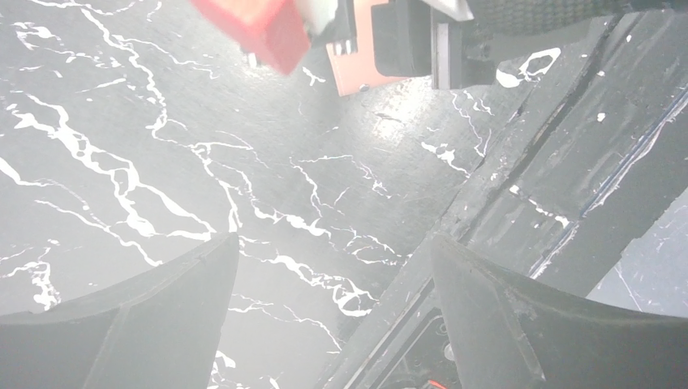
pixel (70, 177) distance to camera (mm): 236
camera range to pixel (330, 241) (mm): 264
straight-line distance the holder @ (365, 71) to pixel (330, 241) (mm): 123
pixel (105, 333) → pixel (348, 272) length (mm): 217
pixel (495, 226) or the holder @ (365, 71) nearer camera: holder @ (365, 71)
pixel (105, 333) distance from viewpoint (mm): 64
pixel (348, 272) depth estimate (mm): 273
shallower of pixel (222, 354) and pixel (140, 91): pixel (140, 91)
